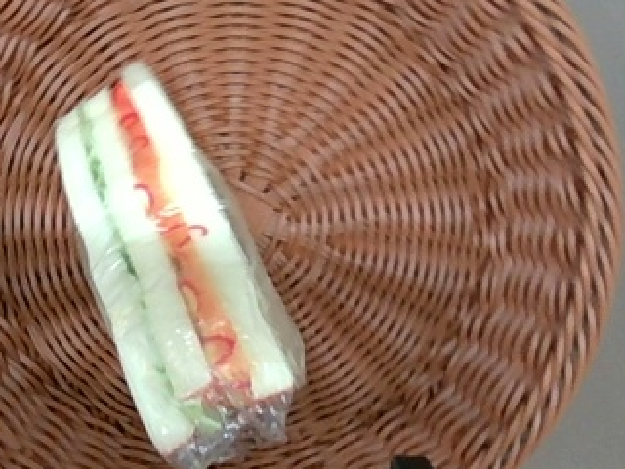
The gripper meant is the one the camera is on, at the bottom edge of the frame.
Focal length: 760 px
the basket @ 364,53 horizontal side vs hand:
right
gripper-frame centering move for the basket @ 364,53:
0.070 metres to the right, then 0.097 metres up
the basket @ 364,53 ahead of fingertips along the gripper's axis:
0.173 metres
